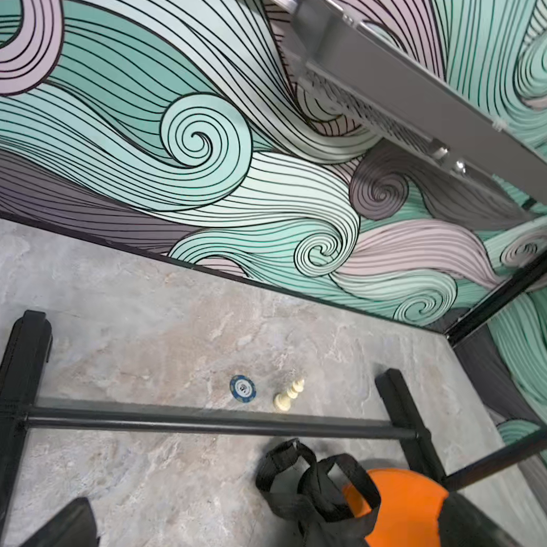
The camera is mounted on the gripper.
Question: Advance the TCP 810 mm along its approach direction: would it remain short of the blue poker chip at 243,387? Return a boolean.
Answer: false

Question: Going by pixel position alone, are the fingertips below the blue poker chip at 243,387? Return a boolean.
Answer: true

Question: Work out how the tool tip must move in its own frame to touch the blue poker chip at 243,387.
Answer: 33 mm left / 241 mm down / 342 mm forward

